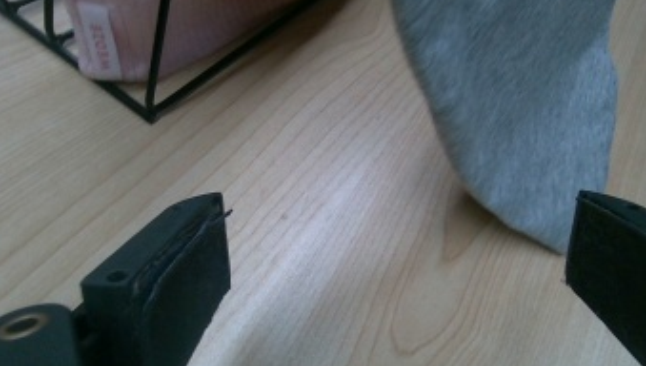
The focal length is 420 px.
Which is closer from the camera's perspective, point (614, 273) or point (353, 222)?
point (614, 273)

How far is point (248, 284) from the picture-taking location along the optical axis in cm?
15.6

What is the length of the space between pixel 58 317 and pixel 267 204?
0.112 meters

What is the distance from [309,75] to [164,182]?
89 mm

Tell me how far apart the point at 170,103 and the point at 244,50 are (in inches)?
1.91

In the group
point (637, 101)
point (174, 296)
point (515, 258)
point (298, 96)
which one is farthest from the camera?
point (637, 101)

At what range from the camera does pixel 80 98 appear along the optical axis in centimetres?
19.3

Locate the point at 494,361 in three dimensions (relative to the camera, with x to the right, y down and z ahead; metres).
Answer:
(0.064, 0.067, 0.149)

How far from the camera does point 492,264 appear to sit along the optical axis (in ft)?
0.556

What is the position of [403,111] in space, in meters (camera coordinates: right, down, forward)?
(0.041, -0.036, 0.209)

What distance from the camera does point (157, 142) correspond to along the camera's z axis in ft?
0.606

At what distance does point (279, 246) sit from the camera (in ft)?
0.543

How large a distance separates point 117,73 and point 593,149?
0.712ft

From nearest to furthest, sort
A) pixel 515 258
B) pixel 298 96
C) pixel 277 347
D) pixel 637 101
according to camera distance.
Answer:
1. pixel 277 347
2. pixel 515 258
3. pixel 298 96
4. pixel 637 101

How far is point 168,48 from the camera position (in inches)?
7.48

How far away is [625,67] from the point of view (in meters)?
0.246

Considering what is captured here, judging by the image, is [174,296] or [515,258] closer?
[174,296]

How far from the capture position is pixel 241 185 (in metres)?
0.178

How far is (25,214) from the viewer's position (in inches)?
6.40

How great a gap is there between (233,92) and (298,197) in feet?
0.213

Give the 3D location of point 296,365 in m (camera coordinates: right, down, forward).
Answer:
(-0.009, 0.063, 0.144)

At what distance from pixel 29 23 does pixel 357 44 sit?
160mm

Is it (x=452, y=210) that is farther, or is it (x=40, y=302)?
(x=452, y=210)
